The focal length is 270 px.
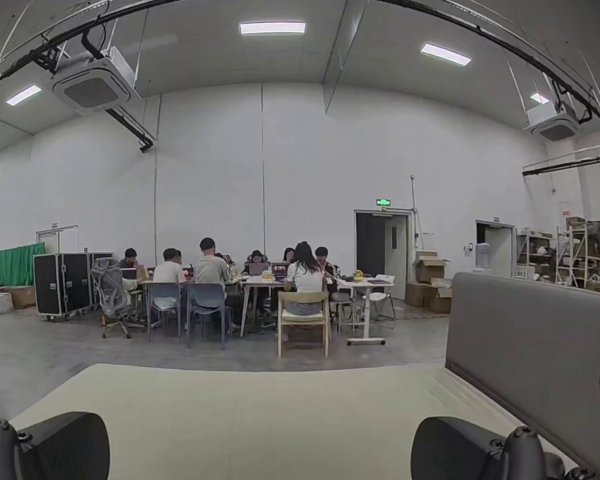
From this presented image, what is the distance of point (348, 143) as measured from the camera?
20.818 ft

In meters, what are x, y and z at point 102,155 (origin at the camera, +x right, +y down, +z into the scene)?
(-4.976, -2.443, 5.643)

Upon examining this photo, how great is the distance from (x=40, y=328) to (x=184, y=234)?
364.3 cm

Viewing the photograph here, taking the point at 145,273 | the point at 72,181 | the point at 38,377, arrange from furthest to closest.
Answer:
the point at 72,181 → the point at 145,273 → the point at 38,377

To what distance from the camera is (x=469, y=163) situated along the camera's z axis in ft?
22.222

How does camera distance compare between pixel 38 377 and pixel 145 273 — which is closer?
pixel 38 377

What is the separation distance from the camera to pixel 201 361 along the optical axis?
2.469 meters

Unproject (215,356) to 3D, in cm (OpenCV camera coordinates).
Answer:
(-91.6, 126.1, 266.8)

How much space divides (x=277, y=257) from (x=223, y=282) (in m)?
2.933

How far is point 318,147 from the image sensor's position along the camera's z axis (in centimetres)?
624.9

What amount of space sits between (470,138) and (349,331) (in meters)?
6.899

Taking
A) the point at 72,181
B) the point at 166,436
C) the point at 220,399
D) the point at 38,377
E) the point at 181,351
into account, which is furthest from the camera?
the point at 72,181

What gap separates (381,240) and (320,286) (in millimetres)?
4604

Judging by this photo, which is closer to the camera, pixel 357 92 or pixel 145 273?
pixel 145 273

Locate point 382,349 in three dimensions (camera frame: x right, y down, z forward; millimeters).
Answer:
(1020, 1261, 2973)

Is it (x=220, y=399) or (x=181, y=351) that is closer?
(x=220, y=399)

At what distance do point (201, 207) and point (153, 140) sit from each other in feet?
7.213

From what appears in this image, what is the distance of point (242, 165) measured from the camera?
601.8 cm

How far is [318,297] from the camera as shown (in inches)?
108.84

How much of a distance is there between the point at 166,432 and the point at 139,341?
113.70 inches

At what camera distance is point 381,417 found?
82.6 cm

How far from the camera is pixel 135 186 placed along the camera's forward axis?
5.707 metres

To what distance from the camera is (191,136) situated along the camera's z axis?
5929 millimetres
